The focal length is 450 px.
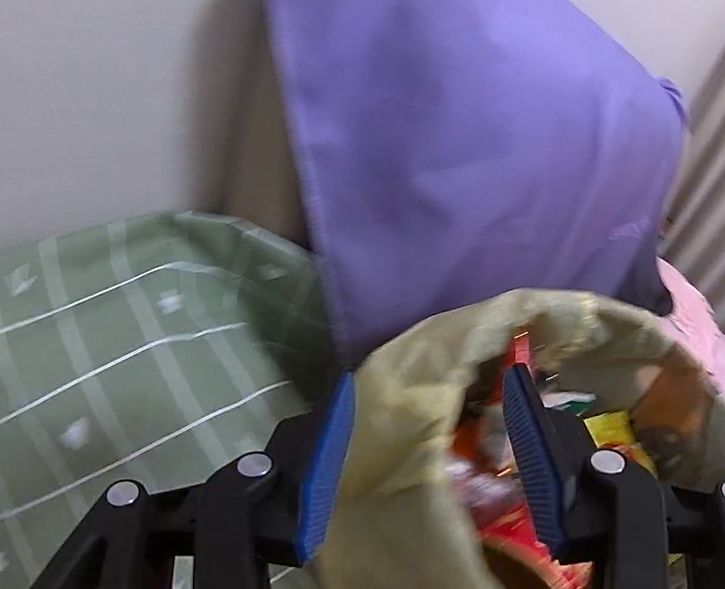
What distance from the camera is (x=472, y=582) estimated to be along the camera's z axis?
0.504 feet

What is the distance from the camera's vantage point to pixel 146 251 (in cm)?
26.3

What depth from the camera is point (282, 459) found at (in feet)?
0.285

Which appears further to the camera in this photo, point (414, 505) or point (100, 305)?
point (100, 305)

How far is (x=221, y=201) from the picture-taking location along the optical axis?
0.324 m

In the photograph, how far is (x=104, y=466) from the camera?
0.204 meters

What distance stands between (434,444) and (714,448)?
0.193 m

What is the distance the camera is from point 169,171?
28.1 cm

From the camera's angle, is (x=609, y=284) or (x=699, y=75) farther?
(x=699, y=75)

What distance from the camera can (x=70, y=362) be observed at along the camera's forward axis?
0.209 m

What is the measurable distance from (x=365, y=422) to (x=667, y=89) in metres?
1.092

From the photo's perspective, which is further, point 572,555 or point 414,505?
point 414,505

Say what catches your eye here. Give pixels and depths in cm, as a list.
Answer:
- trash bag (402, 449): 20.1 cm

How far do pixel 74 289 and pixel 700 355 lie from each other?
1298 millimetres

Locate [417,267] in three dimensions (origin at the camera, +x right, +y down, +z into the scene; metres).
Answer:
(0.035, -0.018, 0.287)

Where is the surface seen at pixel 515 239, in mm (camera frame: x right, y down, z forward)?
(117, -42, 329)

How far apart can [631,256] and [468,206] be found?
1.770 feet

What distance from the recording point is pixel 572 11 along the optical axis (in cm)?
34.5
